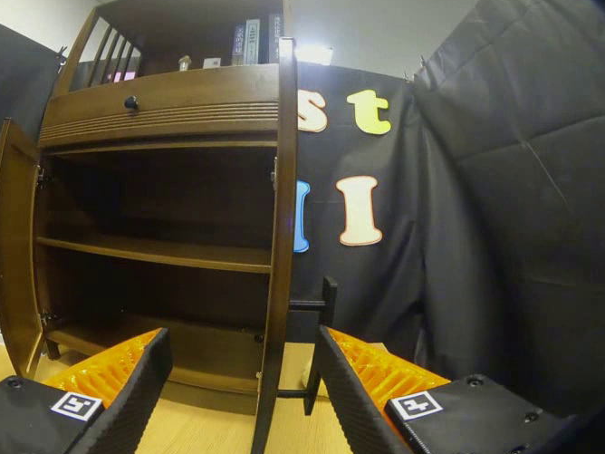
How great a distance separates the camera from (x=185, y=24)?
641 mm

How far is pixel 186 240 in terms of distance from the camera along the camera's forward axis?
0.78 meters

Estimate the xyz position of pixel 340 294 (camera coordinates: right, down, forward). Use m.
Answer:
(0.151, 0.292, 1.093)

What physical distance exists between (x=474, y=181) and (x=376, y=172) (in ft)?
1.38

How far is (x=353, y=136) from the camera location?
116.1cm

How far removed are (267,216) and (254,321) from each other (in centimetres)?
35.6

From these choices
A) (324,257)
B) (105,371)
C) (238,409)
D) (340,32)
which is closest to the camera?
(105,371)

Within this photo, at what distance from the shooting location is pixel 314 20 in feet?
5.62

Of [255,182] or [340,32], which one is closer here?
[255,182]

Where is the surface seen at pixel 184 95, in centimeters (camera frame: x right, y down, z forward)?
(-19.8, -26.2, 42.9)

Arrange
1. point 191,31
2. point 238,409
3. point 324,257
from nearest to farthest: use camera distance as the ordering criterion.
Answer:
point 238,409
point 191,31
point 324,257

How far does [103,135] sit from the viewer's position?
1.395 ft

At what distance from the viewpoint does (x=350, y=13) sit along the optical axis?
1.65 metres

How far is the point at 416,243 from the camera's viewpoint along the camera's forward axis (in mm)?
1100

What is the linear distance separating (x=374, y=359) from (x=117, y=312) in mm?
875

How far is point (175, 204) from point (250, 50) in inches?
20.70

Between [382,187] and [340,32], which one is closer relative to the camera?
[382,187]

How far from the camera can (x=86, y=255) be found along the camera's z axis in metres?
0.64

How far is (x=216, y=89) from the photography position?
0.43m

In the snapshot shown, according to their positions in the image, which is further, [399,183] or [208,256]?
[399,183]

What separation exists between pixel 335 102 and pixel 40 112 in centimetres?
139.5

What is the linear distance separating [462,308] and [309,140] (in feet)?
3.01

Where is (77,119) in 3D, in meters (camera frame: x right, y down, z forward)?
(-0.450, -0.251, 0.422)
